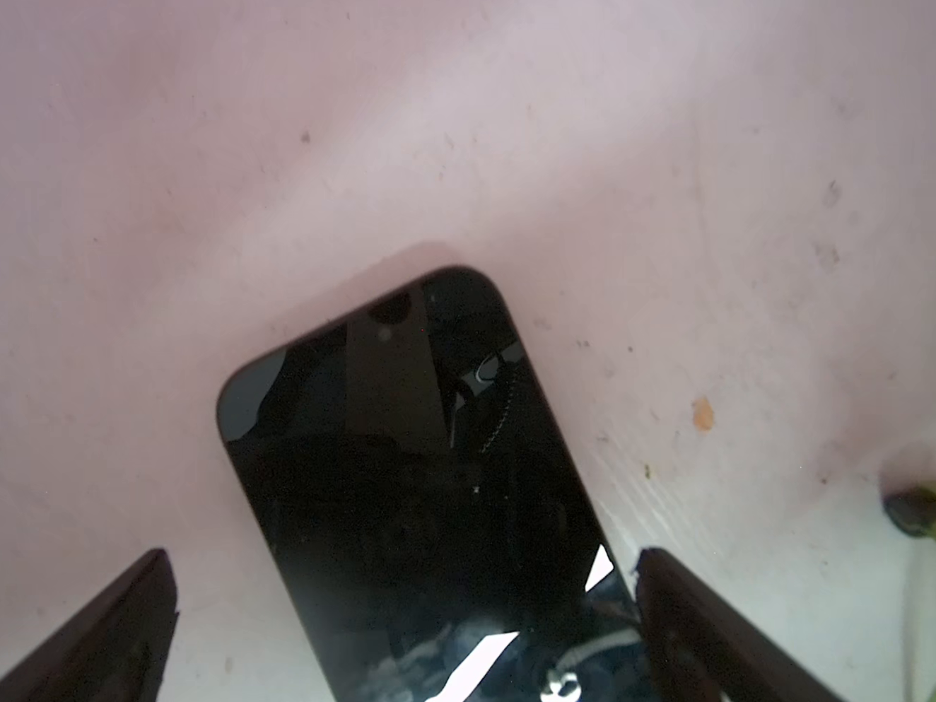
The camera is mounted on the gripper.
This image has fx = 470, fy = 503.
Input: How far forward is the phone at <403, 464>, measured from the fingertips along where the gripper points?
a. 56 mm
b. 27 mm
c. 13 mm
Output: b.
